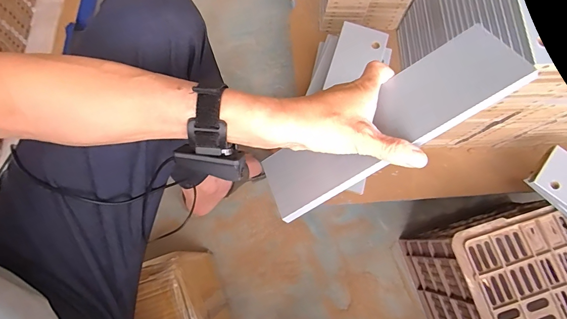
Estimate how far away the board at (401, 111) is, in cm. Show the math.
Opposite edges: (278, 211), (531, 64)
Physical size ≈ 30.0 cm
Size in the image = √((531 - 278)² + (211 - 64)²) = 293 px
Focal length ≈ 340 px
Distance from the camera = focal length × physical size / size in the image = 340 × 30.0 / 293 = 34.8 cm
